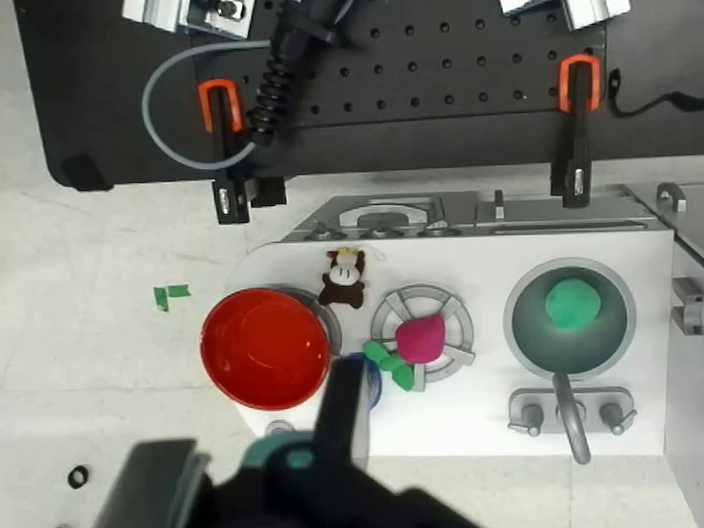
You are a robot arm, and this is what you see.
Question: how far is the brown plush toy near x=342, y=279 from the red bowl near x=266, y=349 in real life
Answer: roughly 144 mm

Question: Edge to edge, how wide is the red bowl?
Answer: roughly 157 mm

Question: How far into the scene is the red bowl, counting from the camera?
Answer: roughly 942 mm

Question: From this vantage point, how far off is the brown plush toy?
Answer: roughly 896 mm

